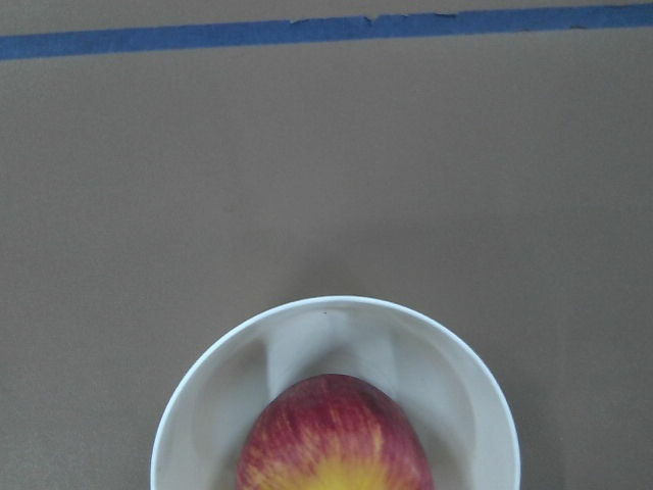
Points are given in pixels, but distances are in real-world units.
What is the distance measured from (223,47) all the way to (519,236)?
0.147 meters

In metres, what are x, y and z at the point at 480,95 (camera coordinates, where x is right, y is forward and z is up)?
(0.065, 0.199, 0.064)

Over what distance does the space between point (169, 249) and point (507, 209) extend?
0.143 metres

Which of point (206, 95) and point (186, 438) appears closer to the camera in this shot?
point (186, 438)

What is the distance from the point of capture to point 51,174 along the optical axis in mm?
197

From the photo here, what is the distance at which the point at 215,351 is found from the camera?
0.522 feet

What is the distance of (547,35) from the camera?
7.84 inches

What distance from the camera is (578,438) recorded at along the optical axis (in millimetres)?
203

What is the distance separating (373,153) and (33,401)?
7.00 inches

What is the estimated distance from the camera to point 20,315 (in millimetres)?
198

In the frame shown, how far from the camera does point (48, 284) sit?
0.198 meters

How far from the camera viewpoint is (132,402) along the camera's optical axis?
0.656 feet

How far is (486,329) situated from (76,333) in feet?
0.569

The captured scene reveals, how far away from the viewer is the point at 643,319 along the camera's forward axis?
0.203 metres

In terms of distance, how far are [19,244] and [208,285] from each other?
80 mm

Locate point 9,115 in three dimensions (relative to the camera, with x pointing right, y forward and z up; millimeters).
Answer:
(-131, 196, 54)

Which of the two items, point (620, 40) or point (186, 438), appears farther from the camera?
point (620, 40)

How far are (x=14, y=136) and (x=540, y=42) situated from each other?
8.79 inches

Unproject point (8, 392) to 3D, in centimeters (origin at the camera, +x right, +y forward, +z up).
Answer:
(-13.4, 19.9, -6.1)

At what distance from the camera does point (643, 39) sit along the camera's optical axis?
0.200 metres
